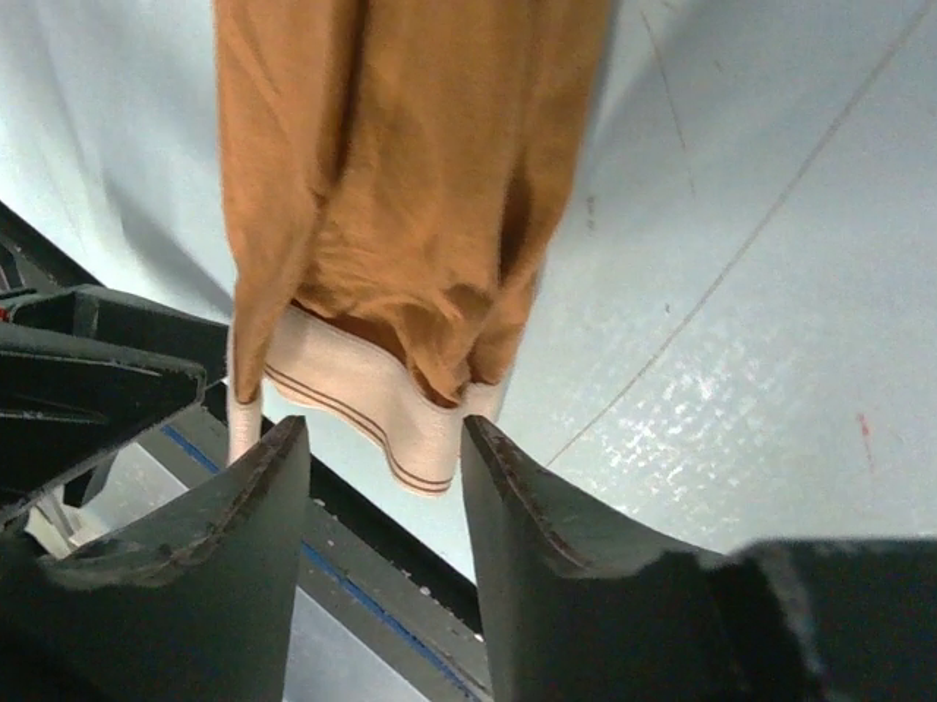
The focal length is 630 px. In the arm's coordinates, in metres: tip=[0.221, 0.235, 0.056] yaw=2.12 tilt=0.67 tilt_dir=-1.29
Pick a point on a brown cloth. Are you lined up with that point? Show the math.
Brown cloth: at (406, 103)
Spot straight below the gripper: (448, 364)
Error right in the picture ≈ -0.017 m
Error up in the picture ≈ 0.064 m
Picture right, in the arm's axes = (cos(yaw), sin(yaw)) = (cos(2.12), sin(2.12)) = (-0.522, 0.853)
Picture up, in the arm's axes = (-sin(yaw), cos(yaw)) = (-0.853, -0.522)
Move = error right × picture right + error up × picture up = -0.017 × (-0.522, 0.853) + 0.064 × (-0.853, -0.522) = (-0.046, -0.048) m
Target = tip + move = (0.221, 0.235) + (-0.046, -0.048) = (0.175, 0.187) m
Length of the move = √((-0.046)² + (-0.048)²) = 0.066 m
Lined up (within 0.02 m)? 0.066 ≥ 0.02, so no
